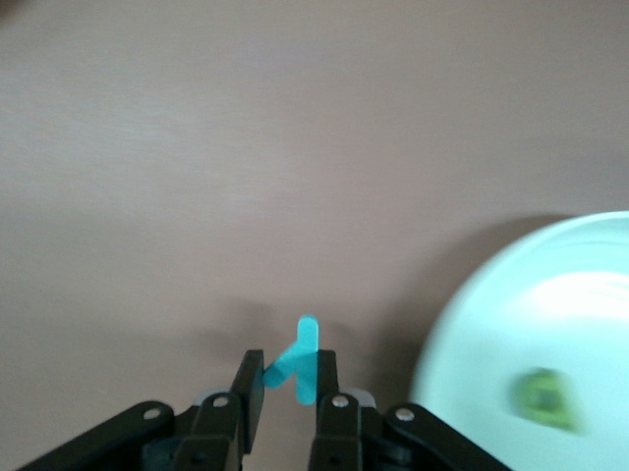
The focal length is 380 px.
<question>The surface at (253, 406) is less than 20 cm from camera, true? Return JSON.</question>
<answer>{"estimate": true}</answer>
<question>If you stretched a string from the surface at (229, 333) straight to the surface at (580, 413), how long would it be in cm? Return JSON.</question>
<answer>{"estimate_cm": 18}</answer>
<question>The surface at (60, 378) and the surface at (253, 406): distance in cm? Return JSON.</question>
<answer>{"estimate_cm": 12}</answer>
<question>Give an estimate of the distance between the surface at (113, 399) and the surface at (490, 175). (in cm) Return JSON.</question>
<answer>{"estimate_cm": 23}</answer>
<question>Is it more than 30 cm from the camera to the surface at (113, 399)? Return JSON.</question>
<answer>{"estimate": false}</answer>
<question>From the camera, how far is the surface at (60, 378) in cm? Return JSON.</question>
<answer>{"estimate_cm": 19}</answer>
<question>Work out how far the surface at (229, 333) is from the camera's viewpoint. (in cm) Return JSON.</question>
<answer>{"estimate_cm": 19}</answer>
